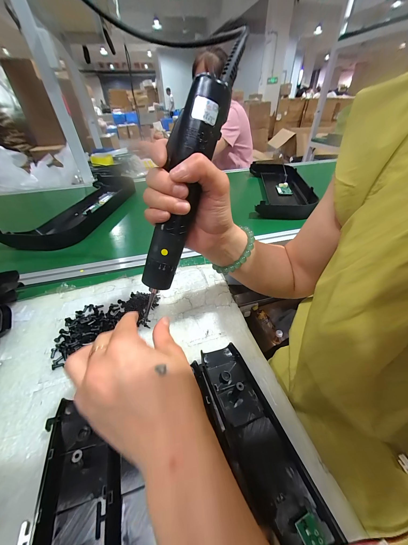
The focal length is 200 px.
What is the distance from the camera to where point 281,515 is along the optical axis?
0.532 feet

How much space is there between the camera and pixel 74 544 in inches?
6.02

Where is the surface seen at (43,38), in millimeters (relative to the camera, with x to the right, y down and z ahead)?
(-534, -775, 662)

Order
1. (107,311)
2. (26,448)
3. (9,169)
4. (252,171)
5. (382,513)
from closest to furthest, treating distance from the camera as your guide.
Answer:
(382,513) < (26,448) < (107,311) < (252,171) < (9,169)

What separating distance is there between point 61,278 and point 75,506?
0.35 meters

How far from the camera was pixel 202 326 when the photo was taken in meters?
0.30

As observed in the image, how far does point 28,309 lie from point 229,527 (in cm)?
39.3

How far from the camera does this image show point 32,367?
0.853 ft

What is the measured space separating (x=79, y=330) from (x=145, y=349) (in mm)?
205

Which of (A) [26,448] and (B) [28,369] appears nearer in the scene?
(A) [26,448]

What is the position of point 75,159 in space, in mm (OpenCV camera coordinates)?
(-563, -496, 878)

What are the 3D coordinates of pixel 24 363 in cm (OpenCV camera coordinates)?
(-23.7, 12.1, 26.4)

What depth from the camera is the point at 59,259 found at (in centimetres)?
45.5

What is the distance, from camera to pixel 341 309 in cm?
15.8

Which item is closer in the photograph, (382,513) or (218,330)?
(382,513)

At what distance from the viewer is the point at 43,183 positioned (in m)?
1.56

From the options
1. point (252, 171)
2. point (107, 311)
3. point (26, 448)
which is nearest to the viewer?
point (26, 448)

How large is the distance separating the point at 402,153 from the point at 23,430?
436mm

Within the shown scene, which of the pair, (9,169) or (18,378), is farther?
(9,169)

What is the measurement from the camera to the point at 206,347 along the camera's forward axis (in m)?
0.28

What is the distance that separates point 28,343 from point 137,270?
0.20 m

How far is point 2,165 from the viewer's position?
139.5 cm
